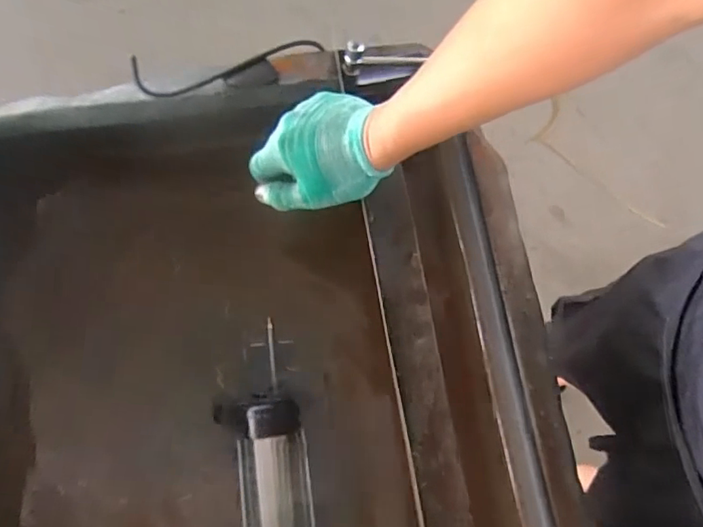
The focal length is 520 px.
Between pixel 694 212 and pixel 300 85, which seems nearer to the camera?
pixel 300 85

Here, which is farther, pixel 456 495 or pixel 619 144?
pixel 619 144

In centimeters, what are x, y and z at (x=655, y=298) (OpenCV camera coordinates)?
(30.2, 3.5, 51.5)

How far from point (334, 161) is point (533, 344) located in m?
0.251

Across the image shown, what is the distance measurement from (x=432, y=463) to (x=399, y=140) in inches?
10.95

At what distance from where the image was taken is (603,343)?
592 mm

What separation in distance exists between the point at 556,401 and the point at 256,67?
17.51 inches

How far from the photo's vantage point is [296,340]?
644mm

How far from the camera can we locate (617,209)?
132.6 centimetres

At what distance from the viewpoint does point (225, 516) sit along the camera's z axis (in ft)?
2.035

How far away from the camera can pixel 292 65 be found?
559 millimetres

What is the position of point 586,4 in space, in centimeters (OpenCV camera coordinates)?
(13.0, -14.3, 28.6)

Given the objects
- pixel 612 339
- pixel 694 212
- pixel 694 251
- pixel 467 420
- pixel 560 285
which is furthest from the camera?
pixel 560 285

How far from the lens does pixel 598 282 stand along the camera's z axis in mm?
1277

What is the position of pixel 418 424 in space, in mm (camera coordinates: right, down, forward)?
(60, 144, 463)

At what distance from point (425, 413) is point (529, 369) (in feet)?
0.347

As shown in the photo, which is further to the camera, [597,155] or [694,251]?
[597,155]

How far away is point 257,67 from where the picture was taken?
1.779ft

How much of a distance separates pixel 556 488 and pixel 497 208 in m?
0.266

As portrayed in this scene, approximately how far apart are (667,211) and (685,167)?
0.124 m

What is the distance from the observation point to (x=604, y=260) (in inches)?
50.77

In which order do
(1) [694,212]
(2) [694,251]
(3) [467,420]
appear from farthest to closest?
(1) [694,212]
(3) [467,420]
(2) [694,251]

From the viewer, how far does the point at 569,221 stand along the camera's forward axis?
1.353m
